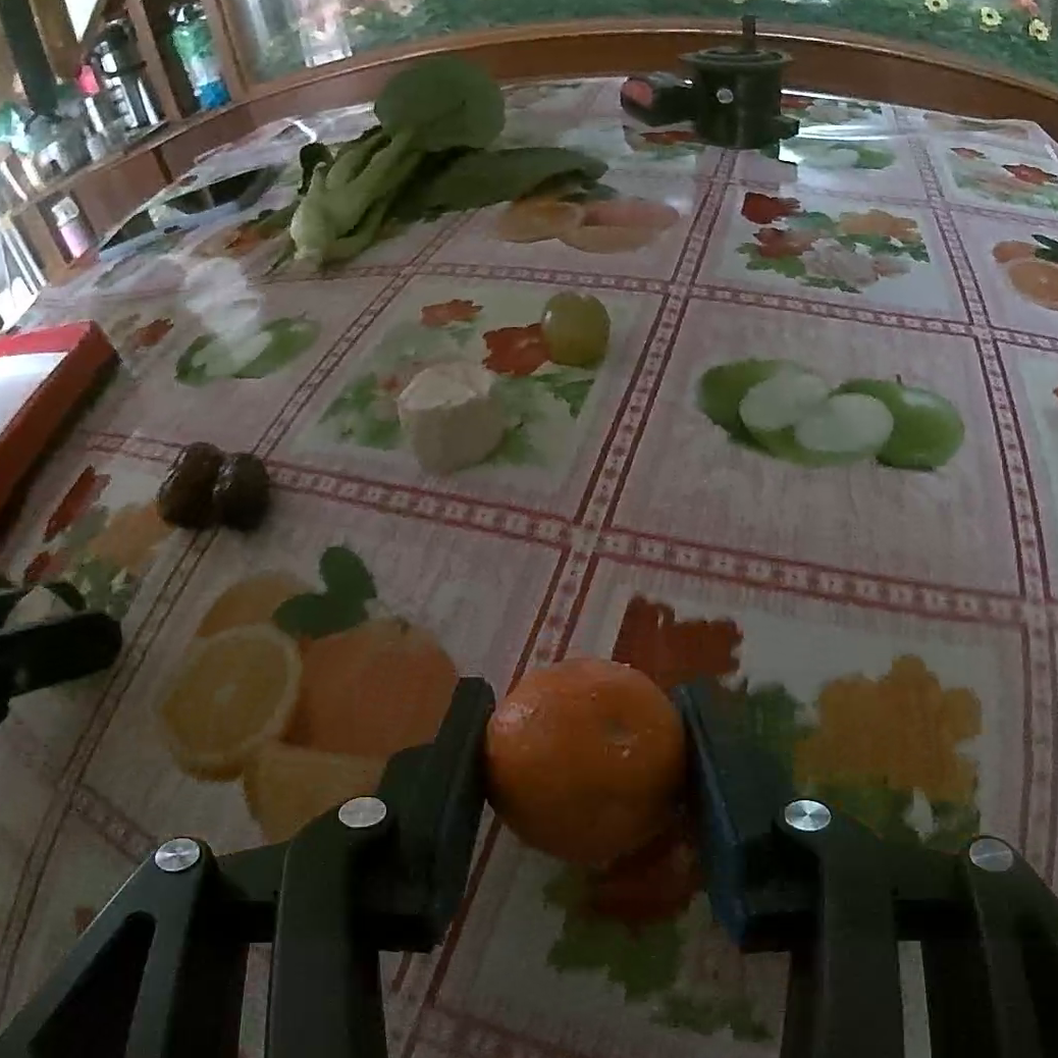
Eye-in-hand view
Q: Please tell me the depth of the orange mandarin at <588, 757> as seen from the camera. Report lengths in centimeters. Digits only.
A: 9.1
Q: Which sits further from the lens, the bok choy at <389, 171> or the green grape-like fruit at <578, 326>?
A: bok choy
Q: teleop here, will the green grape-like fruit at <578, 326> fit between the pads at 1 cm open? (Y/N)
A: N.
